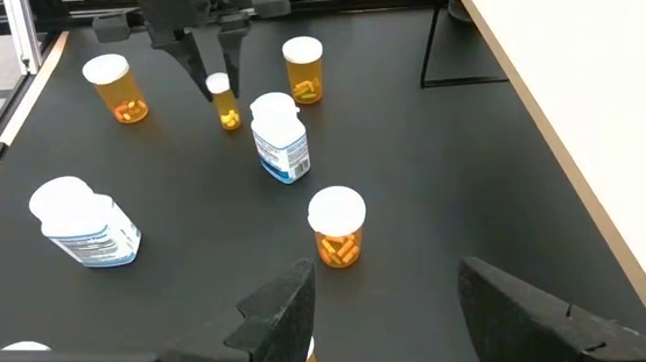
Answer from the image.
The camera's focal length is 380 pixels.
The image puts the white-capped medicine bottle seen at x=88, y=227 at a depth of 296 millimeters.
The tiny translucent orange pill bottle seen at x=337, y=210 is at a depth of 296 millimeters.
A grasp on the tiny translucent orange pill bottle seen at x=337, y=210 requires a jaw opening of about 38 millimeters.
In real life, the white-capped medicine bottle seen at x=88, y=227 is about 91 millimeters long.
